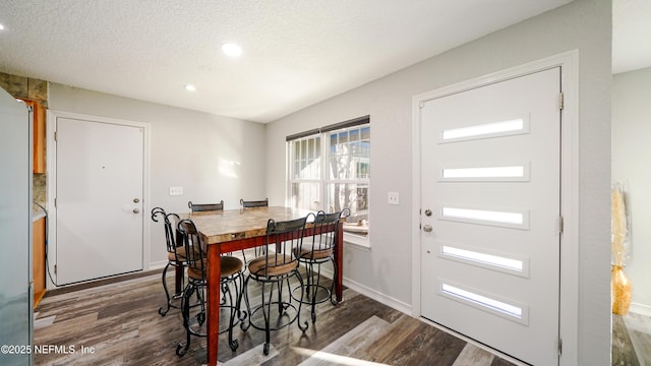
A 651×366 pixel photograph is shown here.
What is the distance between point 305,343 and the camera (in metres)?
1.93

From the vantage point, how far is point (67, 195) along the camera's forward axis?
2961 millimetres

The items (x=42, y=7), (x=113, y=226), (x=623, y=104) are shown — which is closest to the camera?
(x=42, y=7)

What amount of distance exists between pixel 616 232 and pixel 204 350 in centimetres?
385

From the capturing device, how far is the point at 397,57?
2232 millimetres

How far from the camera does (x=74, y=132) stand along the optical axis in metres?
3.00

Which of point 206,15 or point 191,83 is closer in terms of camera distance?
point 206,15

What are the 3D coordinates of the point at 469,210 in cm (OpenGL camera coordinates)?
(120, -23, -198)

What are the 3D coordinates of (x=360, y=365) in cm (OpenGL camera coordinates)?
(25, -132, -171)

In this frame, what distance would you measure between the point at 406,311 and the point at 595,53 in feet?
7.99

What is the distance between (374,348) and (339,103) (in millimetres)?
2732

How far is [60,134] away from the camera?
9.57 feet

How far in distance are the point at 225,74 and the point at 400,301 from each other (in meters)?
3.07

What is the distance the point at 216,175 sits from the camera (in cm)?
413

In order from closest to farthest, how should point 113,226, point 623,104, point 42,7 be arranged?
point 42,7 < point 623,104 < point 113,226

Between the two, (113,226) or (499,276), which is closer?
(499,276)

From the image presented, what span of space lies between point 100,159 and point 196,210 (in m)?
1.54

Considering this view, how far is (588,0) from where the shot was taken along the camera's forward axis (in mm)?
1470

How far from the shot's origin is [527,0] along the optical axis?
1527 mm

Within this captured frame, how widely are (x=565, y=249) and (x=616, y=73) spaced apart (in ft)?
7.38

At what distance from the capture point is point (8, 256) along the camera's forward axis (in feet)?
3.35

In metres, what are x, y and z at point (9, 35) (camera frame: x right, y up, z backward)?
(-2.54, 1.19, -1.91)
